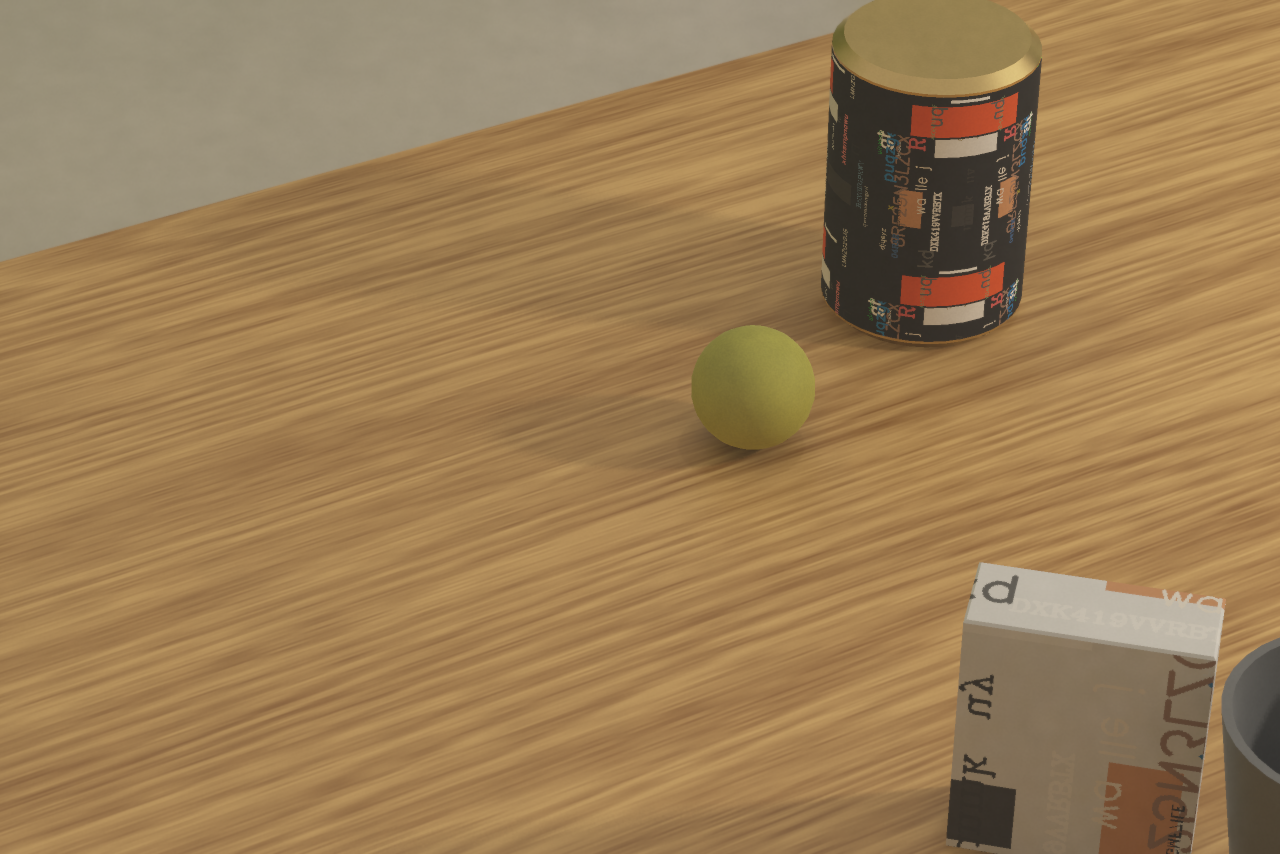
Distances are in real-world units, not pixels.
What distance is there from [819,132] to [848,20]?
0.521 feet

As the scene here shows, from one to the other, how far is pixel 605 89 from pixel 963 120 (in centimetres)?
182.4

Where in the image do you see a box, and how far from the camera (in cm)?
(1081, 715), 95.0 cm

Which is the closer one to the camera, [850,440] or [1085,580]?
[1085,580]

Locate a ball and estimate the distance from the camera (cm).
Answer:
[753,387], 113.0 cm

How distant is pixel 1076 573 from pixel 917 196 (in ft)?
0.508

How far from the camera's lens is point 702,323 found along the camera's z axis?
1.225m

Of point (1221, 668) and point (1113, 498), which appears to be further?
point (1113, 498)

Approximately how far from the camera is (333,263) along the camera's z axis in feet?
4.125

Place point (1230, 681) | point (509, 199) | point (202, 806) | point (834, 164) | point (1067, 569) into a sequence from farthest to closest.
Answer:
point (509, 199) → point (834, 164) → point (1067, 569) → point (202, 806) → point (1230, 681)

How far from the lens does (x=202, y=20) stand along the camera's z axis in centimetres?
306.6

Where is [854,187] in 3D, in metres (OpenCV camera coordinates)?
(0.076, -0.085, 1.186)

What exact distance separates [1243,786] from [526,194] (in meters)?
0.483

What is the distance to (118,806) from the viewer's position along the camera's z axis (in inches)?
39.44

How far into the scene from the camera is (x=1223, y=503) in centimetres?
113.4

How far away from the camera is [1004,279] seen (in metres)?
1.206

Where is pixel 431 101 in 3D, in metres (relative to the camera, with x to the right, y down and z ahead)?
(-0.183, -0.286, 2.943)

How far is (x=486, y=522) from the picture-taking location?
112.2 centimetres

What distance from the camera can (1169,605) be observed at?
3.111 ft
